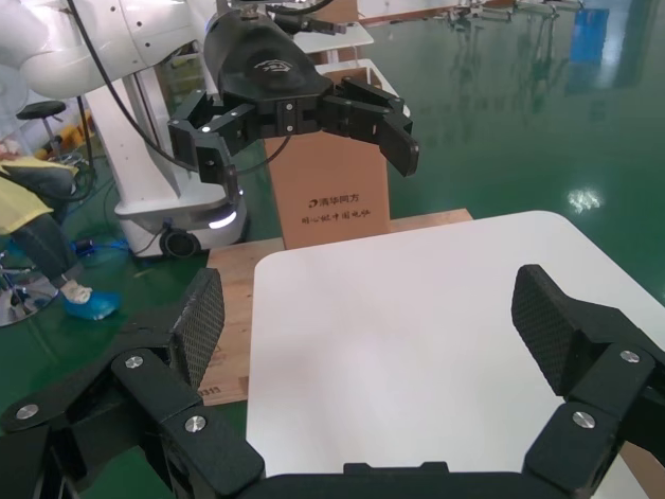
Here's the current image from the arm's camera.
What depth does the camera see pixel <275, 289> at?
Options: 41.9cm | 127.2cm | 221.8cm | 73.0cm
73.0cm
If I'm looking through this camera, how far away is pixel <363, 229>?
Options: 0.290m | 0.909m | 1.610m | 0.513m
1.610m
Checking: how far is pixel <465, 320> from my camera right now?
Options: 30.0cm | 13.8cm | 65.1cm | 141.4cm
65.1cm
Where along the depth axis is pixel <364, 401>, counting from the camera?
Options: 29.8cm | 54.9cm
54.9cm
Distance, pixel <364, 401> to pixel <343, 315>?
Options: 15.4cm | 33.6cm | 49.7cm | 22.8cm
15.4cm
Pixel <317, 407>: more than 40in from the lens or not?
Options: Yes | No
No
